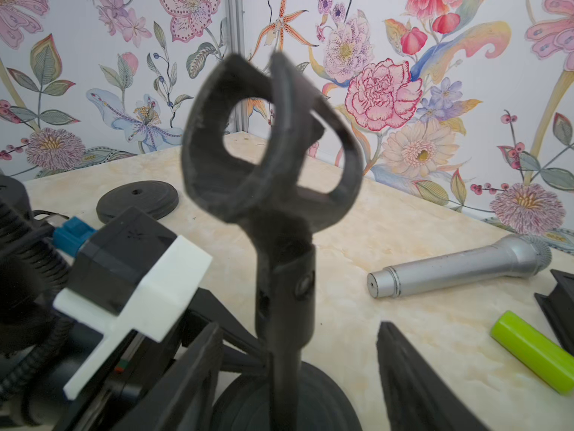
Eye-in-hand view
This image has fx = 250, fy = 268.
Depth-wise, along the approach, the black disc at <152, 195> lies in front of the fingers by 30.0 centimeters.
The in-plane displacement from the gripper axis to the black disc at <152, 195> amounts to 24.2 centimeters to the left and 9.2 centimeters down.
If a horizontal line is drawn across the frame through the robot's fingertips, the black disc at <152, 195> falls above it.
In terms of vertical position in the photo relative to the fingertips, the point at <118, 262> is further up.
